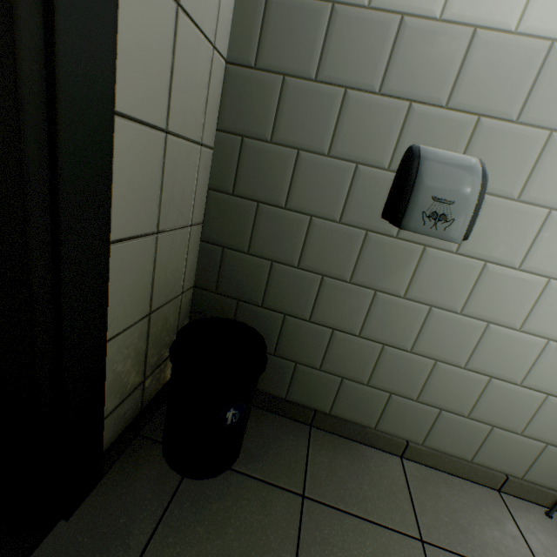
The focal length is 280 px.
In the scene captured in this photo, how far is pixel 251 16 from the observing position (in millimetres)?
1072

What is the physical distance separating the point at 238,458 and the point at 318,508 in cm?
39

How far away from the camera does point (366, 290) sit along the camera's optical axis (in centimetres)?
129

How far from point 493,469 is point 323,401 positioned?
918mm

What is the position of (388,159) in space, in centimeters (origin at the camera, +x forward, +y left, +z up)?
(112, -44, 48)

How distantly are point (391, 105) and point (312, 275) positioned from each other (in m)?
0.74

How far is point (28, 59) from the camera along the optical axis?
19.1 inches

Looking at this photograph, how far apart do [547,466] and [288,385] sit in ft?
4.34

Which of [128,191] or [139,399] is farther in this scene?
[139,399]

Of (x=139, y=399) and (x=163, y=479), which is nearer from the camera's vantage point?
(x=163, y=479)

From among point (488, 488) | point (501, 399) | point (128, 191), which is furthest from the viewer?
point (488, 488)

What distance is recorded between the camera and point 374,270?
4.12ft

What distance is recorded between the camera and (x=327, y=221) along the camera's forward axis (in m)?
1.24

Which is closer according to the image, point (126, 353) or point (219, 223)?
point (126, 353)

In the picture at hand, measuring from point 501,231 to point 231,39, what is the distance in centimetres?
132

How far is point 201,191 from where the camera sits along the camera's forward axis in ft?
4.09

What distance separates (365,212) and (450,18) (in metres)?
0.70

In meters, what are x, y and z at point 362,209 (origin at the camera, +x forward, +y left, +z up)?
(1.19, -0.36, 0.30)

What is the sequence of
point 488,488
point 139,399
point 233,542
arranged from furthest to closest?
point 488,488 → point 139,399 → point 233,542

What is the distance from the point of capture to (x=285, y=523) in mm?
1078

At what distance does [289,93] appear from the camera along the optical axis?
112cm

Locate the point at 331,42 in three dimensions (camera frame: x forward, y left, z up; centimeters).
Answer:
(105, -20, 89)

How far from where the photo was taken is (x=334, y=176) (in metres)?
1.18
